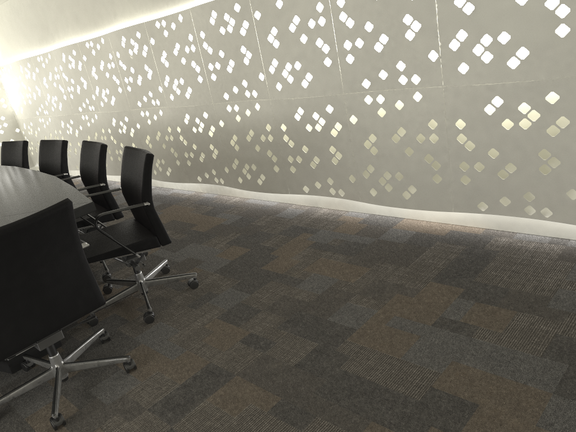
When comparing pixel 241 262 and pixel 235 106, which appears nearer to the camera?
pixel 241 262

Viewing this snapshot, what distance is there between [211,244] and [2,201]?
3.88 ft

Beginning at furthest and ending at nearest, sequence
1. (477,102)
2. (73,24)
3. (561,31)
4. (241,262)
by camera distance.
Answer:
(73,24)
(241,262)
(477,102)
(561,31)

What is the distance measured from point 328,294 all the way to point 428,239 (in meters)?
0.68

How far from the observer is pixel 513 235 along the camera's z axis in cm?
247

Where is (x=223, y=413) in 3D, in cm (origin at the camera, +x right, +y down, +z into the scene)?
(-22, 67, 169)

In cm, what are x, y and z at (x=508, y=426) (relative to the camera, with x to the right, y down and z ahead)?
(62, 60, 141)

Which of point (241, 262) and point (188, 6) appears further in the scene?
point (188, 6)

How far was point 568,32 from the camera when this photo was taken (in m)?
1.94

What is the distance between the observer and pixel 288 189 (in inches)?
135

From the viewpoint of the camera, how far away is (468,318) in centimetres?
192

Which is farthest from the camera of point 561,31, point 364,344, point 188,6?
point 188,6

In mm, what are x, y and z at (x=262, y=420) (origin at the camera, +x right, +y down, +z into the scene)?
(-82, 668, 1629)

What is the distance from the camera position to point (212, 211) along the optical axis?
3.75m

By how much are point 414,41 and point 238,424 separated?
1864 mm

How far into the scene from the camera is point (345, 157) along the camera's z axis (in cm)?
296

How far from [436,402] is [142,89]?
354 cm

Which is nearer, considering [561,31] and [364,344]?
[364,344]

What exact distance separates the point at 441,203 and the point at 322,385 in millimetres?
1307

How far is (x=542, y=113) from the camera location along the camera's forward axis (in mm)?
2117

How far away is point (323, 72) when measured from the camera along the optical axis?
9.25 ft

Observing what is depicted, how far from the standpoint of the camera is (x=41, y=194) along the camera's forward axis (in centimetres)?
237

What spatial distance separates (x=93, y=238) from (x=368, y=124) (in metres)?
1.57
